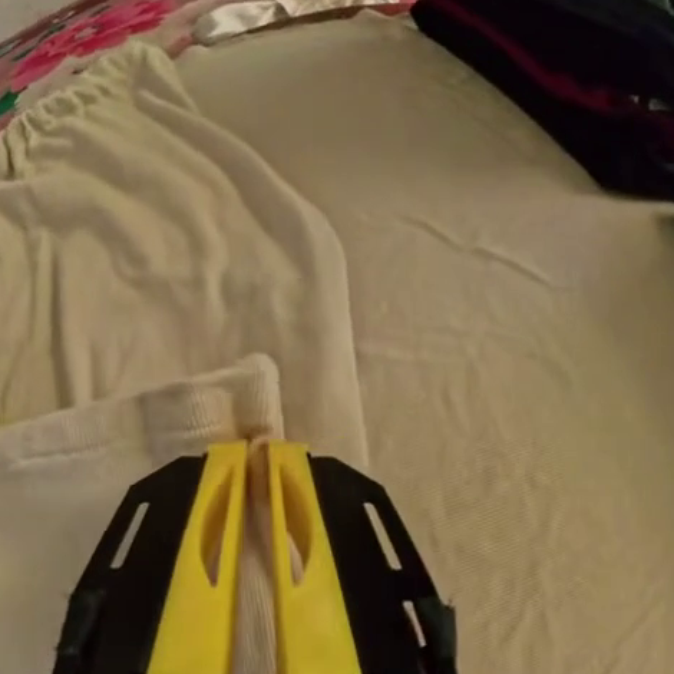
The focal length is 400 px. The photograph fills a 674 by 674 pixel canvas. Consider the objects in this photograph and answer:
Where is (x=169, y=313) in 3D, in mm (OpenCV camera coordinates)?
(-111, -20, 256)

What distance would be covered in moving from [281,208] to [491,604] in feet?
0.946

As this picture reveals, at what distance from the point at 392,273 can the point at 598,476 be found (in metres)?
0.192

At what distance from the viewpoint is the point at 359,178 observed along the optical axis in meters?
0.337

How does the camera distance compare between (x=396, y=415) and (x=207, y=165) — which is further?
(x=207, y=165)

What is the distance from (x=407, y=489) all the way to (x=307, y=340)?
0.105m

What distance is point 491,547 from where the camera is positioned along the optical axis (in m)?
0.204

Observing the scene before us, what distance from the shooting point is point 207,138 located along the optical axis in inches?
13.20

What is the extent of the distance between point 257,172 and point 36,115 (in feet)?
1.057

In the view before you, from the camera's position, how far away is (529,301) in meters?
0.282

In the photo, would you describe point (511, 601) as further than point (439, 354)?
No

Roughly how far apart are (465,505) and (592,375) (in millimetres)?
135

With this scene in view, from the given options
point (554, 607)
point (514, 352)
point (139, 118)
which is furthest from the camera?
point (139, 118)

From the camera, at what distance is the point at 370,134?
0.369 meters

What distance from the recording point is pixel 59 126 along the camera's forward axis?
0.361m

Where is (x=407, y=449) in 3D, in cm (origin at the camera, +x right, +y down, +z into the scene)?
(4.3, 6.4, 23.0)

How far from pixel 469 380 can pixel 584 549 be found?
0.421 ft

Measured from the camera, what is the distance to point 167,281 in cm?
26.7

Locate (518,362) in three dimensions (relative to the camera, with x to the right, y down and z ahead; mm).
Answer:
(121, 11, 259)

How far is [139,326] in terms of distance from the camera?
25.2cm

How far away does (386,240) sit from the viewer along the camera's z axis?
30.4 centimetres

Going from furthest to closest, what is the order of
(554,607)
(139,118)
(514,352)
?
(139,118) > (514,352) > (554,607)

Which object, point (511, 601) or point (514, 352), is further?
point (514, 352)
